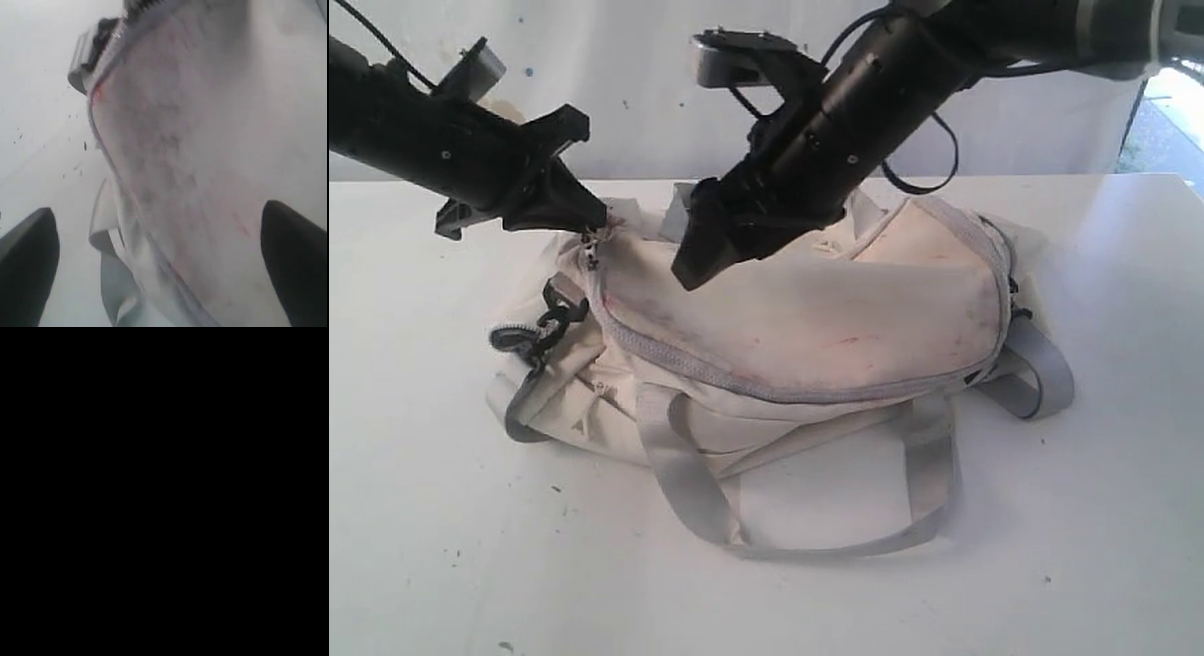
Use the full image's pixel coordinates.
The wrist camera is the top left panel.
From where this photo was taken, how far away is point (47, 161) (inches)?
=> Its depth is about 13.1 in.
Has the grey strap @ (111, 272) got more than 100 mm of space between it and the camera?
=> Yep
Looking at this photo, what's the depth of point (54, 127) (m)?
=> The camera is 0.338 m from point (54, 127).
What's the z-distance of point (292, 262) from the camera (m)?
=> Looks like 0.100 m.
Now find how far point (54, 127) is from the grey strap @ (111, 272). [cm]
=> Approximately 15.3 cm.
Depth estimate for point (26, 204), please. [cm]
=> About 33.0 cm from the camera.
